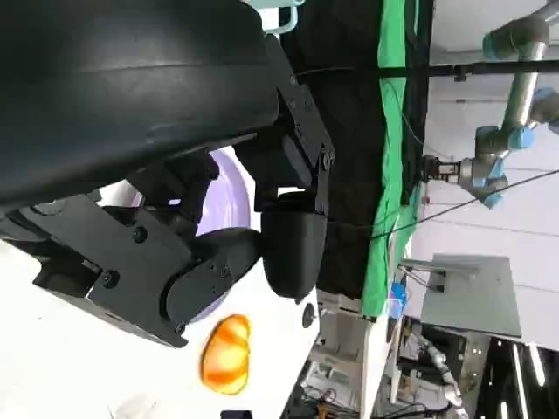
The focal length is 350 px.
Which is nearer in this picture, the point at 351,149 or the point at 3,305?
the point at 3,305

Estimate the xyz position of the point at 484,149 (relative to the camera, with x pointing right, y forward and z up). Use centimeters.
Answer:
(69.0, 117.6, 21.2)

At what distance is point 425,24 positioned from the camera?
1245mm

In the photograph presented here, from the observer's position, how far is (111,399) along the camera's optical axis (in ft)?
1.04

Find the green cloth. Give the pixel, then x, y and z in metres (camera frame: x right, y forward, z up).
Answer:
[396, 187], at (0.361, 1.100, 0.076)

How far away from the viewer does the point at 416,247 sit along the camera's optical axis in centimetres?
217.6

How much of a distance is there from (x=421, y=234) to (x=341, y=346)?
4.579 feet

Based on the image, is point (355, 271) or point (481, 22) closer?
point (355, 271)

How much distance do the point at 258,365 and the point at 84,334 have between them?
1.168 ft

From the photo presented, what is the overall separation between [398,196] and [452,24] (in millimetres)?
1105

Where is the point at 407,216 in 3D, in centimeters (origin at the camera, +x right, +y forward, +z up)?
(49.2, 137.2, -2.4)

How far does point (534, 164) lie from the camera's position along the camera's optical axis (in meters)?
1.74

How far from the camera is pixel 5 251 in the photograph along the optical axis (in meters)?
0.23

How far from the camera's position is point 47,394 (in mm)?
263

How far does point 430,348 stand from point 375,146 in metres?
1.56

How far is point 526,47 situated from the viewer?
114.6 cm

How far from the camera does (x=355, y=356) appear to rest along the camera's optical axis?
1248mm

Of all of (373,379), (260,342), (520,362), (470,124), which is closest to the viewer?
(260,342)
